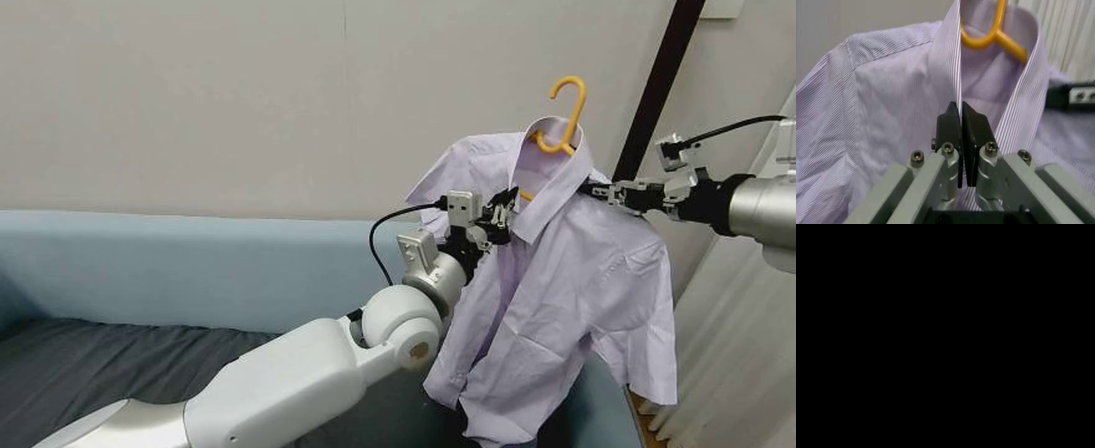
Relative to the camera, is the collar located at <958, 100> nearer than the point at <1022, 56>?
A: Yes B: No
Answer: A
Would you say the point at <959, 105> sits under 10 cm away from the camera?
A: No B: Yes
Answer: A
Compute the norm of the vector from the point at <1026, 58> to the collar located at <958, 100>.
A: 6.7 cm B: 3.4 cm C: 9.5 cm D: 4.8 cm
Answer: C
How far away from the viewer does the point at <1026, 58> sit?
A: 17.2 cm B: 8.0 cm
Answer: A
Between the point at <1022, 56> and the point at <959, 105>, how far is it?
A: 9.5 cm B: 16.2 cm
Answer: A
